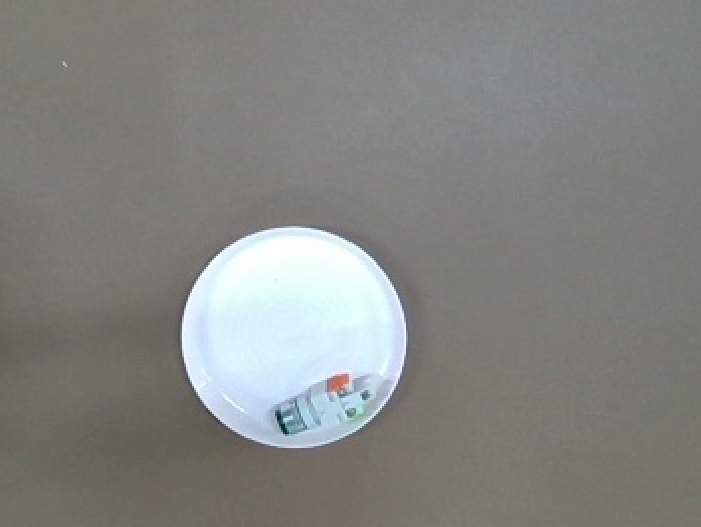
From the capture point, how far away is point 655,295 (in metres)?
0.656

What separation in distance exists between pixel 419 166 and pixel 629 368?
24.4 cm

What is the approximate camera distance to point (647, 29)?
2.079ft

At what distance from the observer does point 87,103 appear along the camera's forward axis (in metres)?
0.634

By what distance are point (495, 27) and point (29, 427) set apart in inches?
20.25

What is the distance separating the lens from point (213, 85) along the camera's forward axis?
633 millimetres

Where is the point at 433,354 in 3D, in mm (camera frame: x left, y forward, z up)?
(-69, 659, -77)

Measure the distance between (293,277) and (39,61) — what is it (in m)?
0.272

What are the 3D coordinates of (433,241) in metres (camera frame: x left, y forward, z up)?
(-0.068, 0.649, 0.018)

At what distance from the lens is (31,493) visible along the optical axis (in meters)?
0.667

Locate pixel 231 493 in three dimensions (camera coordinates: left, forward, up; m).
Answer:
(0.104, 0.669, -0.200)

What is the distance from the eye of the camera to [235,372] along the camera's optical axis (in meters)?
0.654

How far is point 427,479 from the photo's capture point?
67.0cm

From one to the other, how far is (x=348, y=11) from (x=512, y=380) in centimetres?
33.1

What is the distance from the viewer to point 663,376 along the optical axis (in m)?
0.663

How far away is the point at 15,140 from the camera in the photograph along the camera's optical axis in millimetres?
636

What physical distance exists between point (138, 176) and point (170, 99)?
0.223 feet

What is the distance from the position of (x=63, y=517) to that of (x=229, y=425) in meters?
0.178
